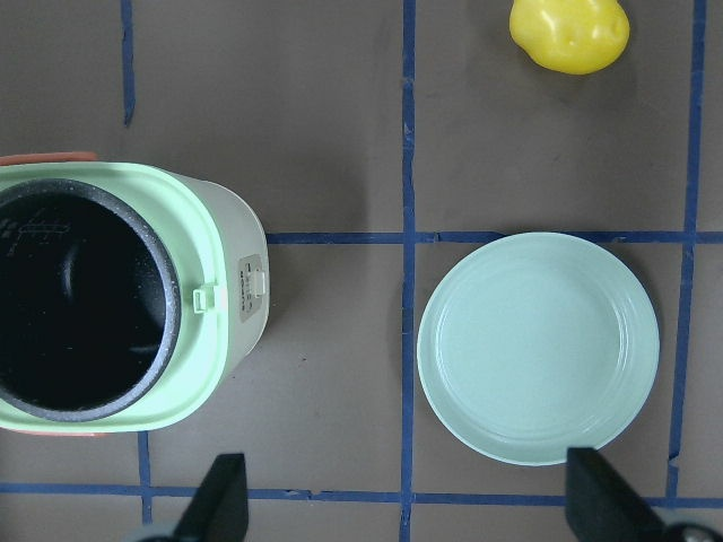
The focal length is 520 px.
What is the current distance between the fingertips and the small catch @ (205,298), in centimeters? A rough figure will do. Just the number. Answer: 17
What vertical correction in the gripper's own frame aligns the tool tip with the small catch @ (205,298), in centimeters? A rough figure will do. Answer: up: 3
